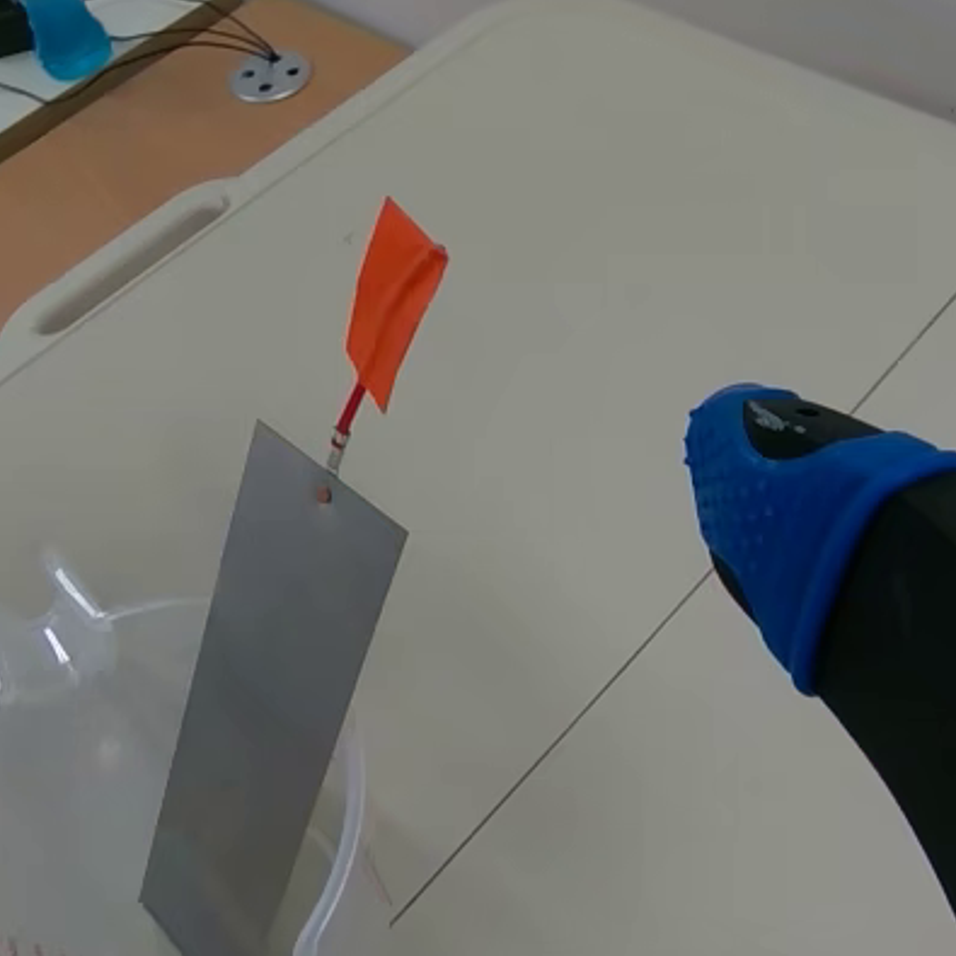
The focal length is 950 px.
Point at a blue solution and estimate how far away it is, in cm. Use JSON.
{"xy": [71, 37], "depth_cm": 88.6}
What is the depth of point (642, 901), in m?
0.247
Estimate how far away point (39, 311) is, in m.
0.414
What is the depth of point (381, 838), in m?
0.266
